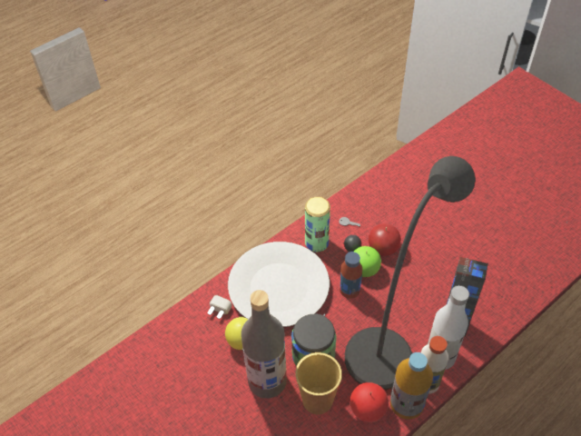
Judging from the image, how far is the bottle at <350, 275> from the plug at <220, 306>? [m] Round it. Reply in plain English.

A string stretched from the bottle at <350, 275> to the plug at <220, 306> would measure 0.3m.

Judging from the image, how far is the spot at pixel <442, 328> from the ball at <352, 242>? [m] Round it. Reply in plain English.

A string stretched from the spot at pixel <442, 328> to the ball at <352, 242> would measure 0.3m.

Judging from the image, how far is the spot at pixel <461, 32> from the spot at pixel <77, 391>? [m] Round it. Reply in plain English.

A string stretched from the spot at pixel <461, 32> to the spot at pixel <77, 391> would measure 1.6m.

